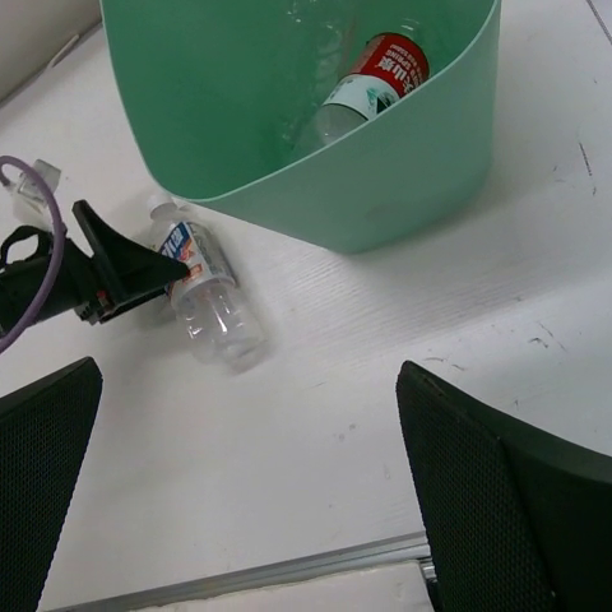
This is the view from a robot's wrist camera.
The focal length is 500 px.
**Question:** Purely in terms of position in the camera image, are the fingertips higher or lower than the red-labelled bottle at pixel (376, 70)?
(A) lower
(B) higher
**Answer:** (A) lower

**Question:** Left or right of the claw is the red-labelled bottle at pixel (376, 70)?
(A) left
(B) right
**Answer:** (B) right

